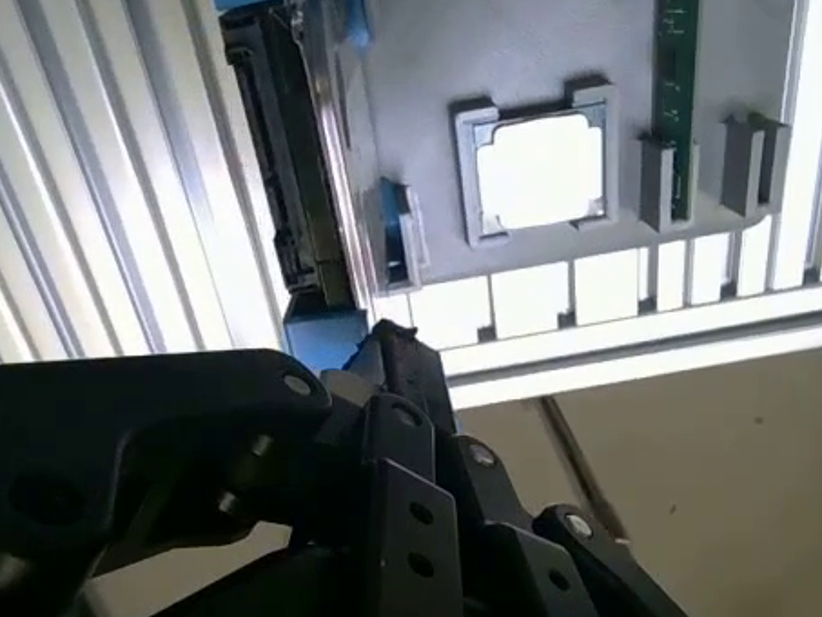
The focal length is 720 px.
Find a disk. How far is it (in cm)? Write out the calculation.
Location: (313, 162)
Endpoints: (253, 5), (325, 311)
Span in the image = √((325 - 253)² + (311 - 5)²) = 314 px
Physical span ≈ 6.6 cm
Depth = focal length · physical span / span in the image = 720 · 6.6 / 314 = 15.1 cm
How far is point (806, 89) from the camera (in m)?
0.293
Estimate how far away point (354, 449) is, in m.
0.111
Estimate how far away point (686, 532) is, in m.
1.376
